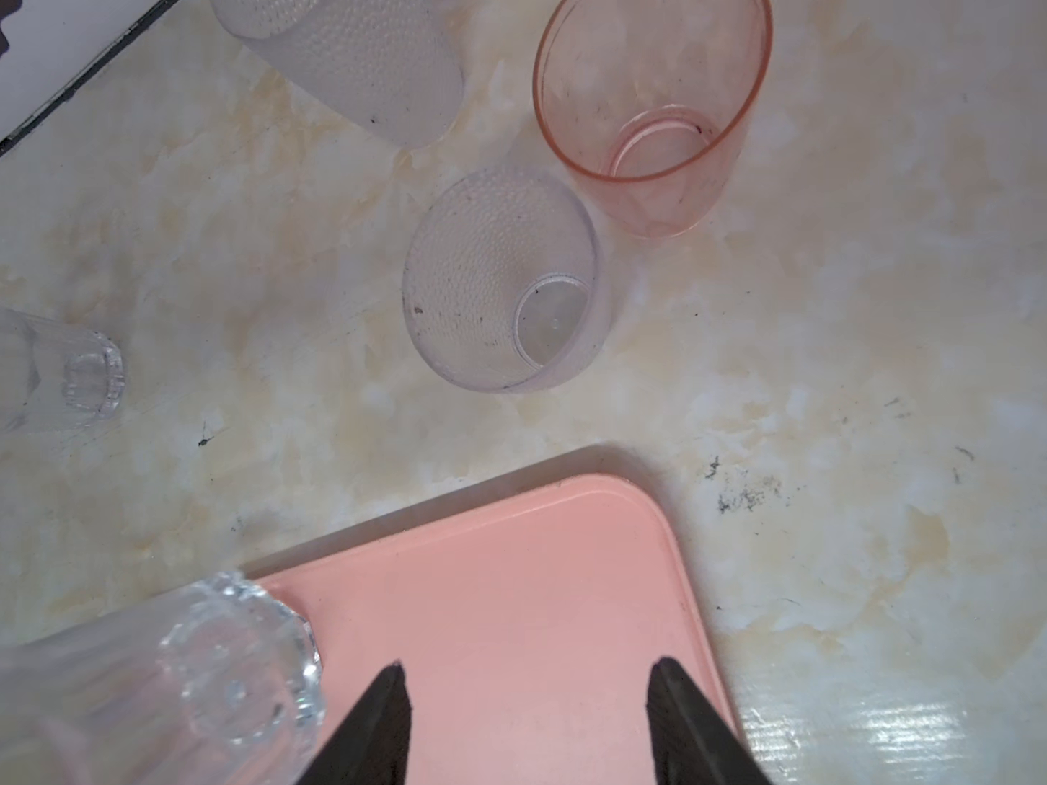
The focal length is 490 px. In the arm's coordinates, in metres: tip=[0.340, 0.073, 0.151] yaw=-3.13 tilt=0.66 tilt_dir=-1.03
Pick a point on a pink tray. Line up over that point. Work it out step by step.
Pink tray: pixel (530, 602)
Spot straight below the gripper: (631, 557)
Offset right in the image ≈ -0.049 m
Offset up in the image ≈ -0.023 m
Image right, in the arm's axes = (cos(yaw), sin(yaw)) = (cos(-3.13), sin(-3.13)) = (-1.000, -0.012)
Image up, in the arm's axes = (-sin(yaw), cos(yaw)) = (0.012, -1.000)
Move = offset right · image right + offset up · image up = -0.049 · (-1.000, -0.012) + (-0.023) · (0.012, -1.000) = (0.049, 0.024) m
Target = tip + move = (0.340, 0.073) + (0.049, 0.024) = (0.389, 0.097) m
Length of the move = √(0.049² + 0.024²) = 0.055 m
Already lined up (within 0.02 m)? 0.055 ≥ 0.02, so no
